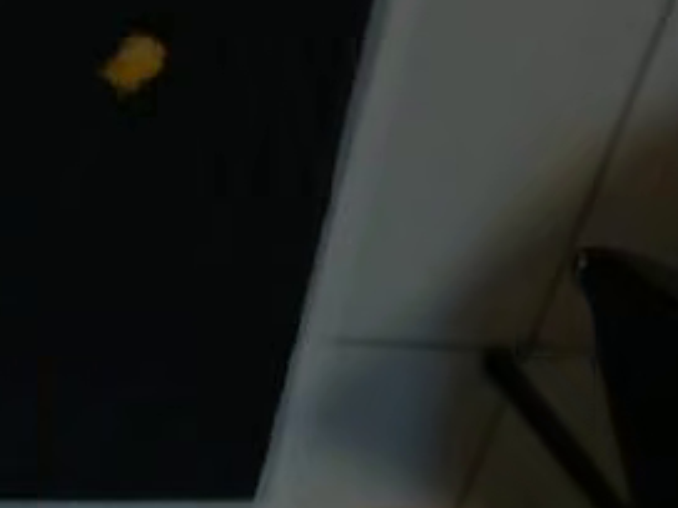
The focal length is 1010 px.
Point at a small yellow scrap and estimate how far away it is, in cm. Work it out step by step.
Pixel: (138, 58)
Edges: (112, 86), (158, 40)
Apparent size = √((158 - 112)² + (86 - 40)²) = 65 px
Real size ≈ 3.8 cm
Distance from the camera = focal length · real size / apparent size = 1010 · 3.8 / 65 = 59.0 cm
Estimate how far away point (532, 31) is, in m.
0.650
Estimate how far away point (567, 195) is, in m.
0.745
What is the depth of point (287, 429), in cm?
78.5
